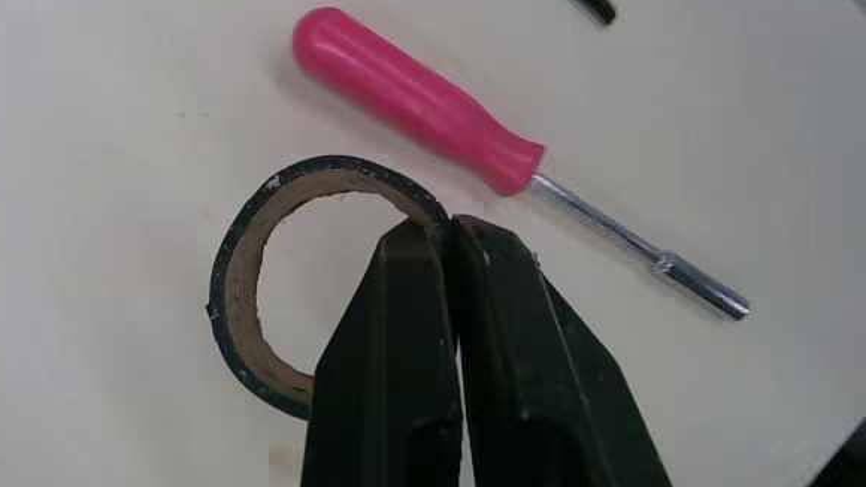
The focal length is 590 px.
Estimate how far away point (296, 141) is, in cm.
18.8
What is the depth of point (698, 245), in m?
0.21
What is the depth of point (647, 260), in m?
0.20
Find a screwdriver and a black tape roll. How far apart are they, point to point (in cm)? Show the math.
Screwdriver: at (336, 50), depth ≈ 17.3 cm
Black tape roll: at (273, 380), depth ≈ 8.7 cm
Offset in the image plane ≈ 6.8 cm
Depth offset = 17.3 − 8.7 = 8.6 cm
Straight-line distance = √(offset in the image plane² + depth offset²) = √(6.8² + 8.6²) = 11.0 cm
